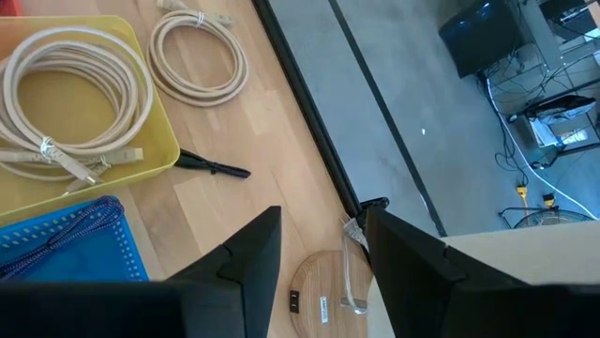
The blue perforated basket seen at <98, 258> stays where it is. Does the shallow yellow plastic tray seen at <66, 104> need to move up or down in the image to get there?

down

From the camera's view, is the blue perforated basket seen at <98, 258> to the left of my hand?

yes

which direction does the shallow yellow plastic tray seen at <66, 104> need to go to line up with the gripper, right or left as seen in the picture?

right

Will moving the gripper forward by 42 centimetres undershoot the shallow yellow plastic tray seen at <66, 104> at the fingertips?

no

